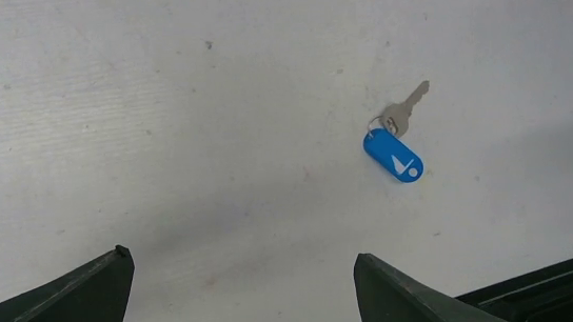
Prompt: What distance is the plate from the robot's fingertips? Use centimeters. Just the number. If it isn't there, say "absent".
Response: absent

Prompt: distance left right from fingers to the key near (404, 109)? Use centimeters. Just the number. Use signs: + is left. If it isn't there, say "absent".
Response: -11.5

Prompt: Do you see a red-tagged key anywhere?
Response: no

